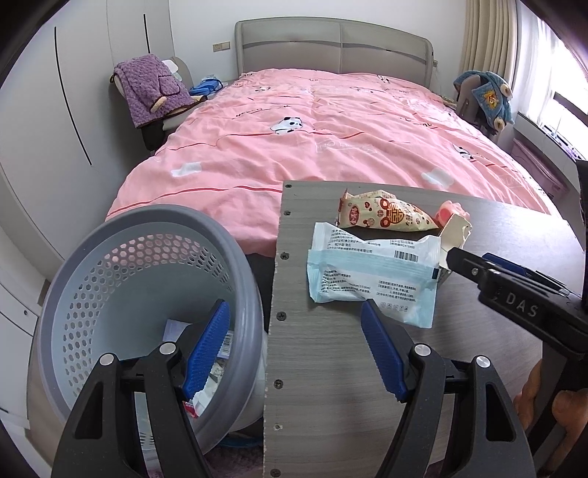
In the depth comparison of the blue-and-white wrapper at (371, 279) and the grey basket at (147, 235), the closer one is the blue-and-white wrapper.
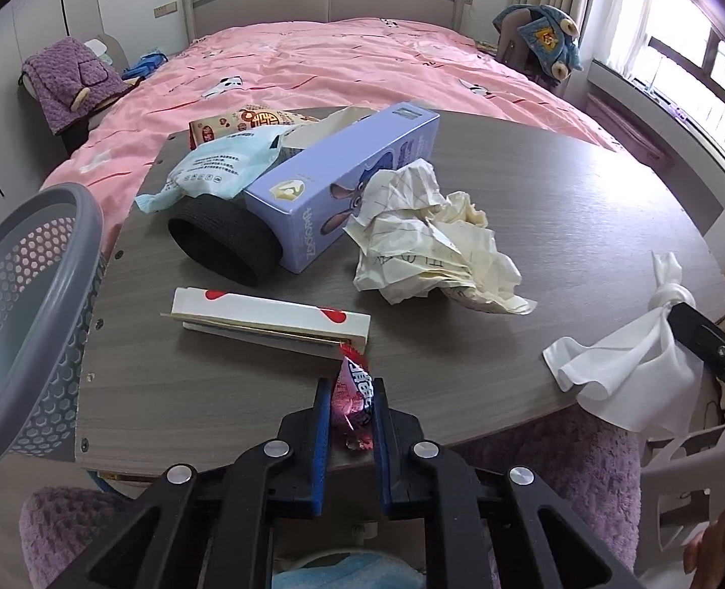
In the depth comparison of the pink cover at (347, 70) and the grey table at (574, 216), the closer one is the grey table.
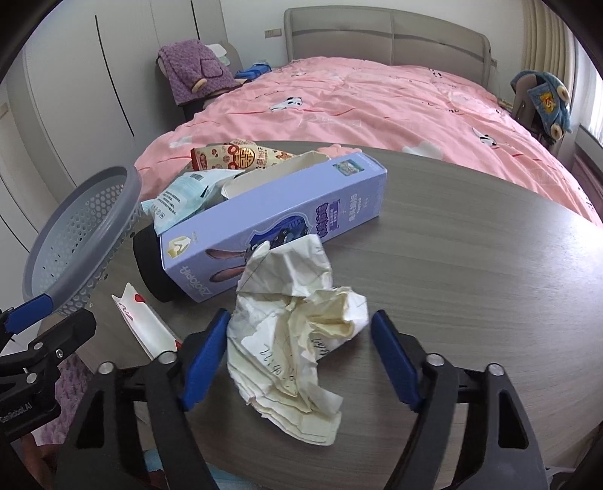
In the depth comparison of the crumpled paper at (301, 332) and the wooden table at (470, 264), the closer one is the crumpled paper.
